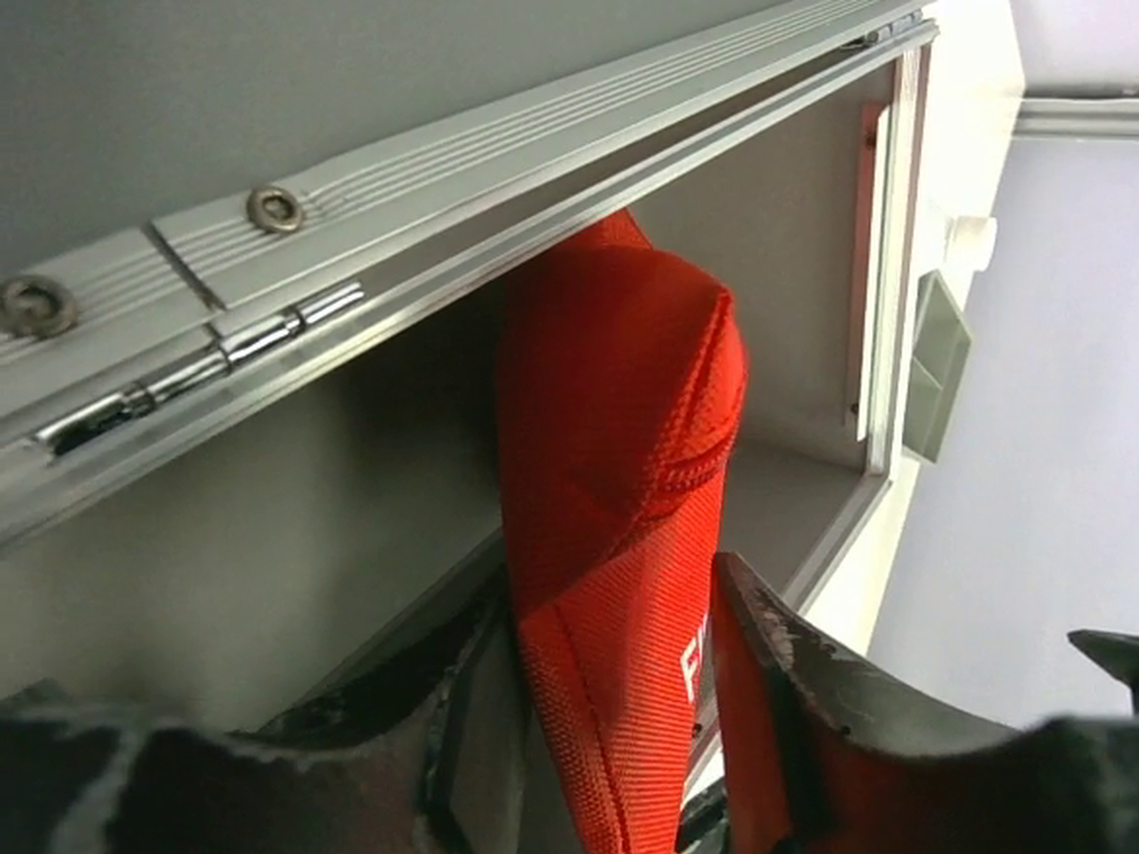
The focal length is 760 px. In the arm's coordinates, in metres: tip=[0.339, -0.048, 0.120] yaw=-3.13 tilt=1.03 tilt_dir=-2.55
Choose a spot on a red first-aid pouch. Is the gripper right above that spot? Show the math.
Red first-aid pouch: at (619, 364)
Going straight down, the gripper lands at: (301, 449)
Gap right in the picture ~ -0.015 m (measured parallel to the ground, though from here the point appears right of the landing spot)
Gap up in the picture ~ 0.045 m
Picture right, in the arm's axes = (cos(yaw), sin(yaw)) = (cos(-3.13), sin(-3.13)) = (-1.000, -0.012)
Picture up, in the arm's axes = (-sin(yaw), cos(yaw)) = (0.012, -1.000)
Move = gap right * picture right + gap up * picture up = -0.015 * (-1.000, -0.012) + 0.045 * (0.012, -1.000) = (0.016, -0.045) m
Goal = tip + move = (0.339, -0.048) + (0.016, -0.045) = (0.355, -0.093) m
Length of the move = sqrt(0.016**2 + (-0.045)**2) = 0.048 m
Lined up (within 0.02 m)? 0.048 >= 0.02, so no
